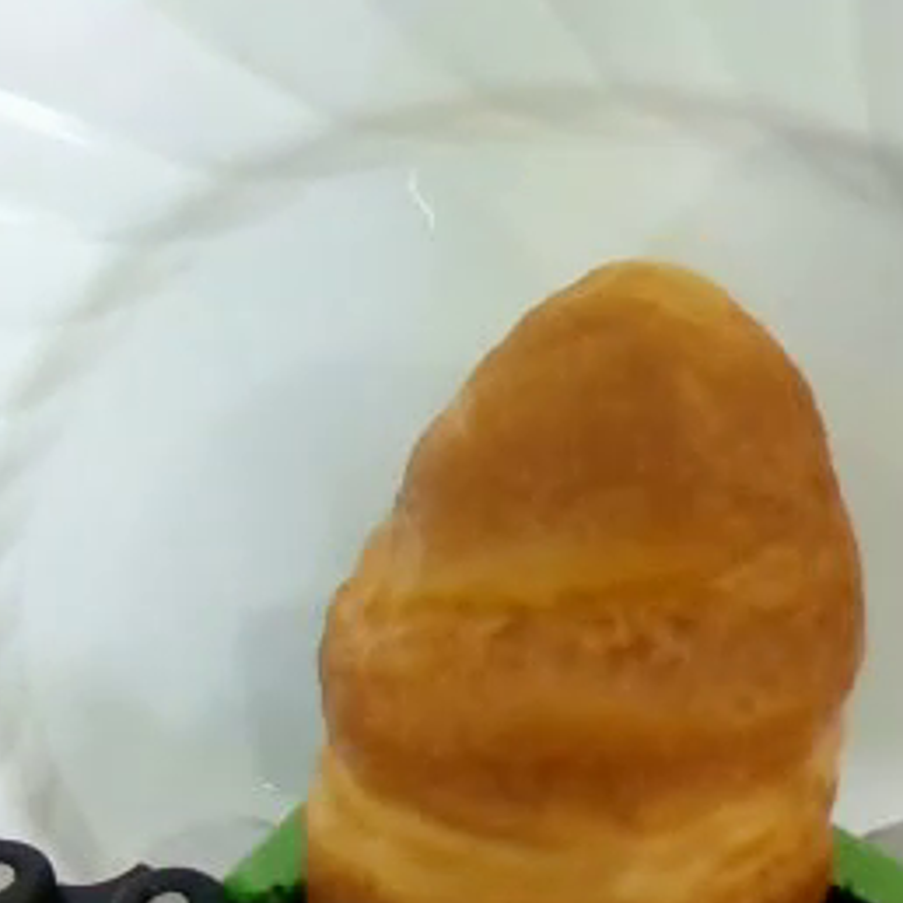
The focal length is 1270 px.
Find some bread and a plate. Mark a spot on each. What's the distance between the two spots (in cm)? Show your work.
Bread: pixel (582, 673), depth ≈ 8.9 cm
Plate: pixel (61, 215), depth ≈ 11.9 cm
Gap across the image ≈ 6.1 cm
Depth gap = 11.9 - 8.9 = 3.0 cm
Straight-line distance = √(gap across the image² + depth gap²) = √(6.1² + 3.0²) = 6.8 cm
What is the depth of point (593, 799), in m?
0.088
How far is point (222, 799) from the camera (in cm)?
14.9
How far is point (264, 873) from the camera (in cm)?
10.6
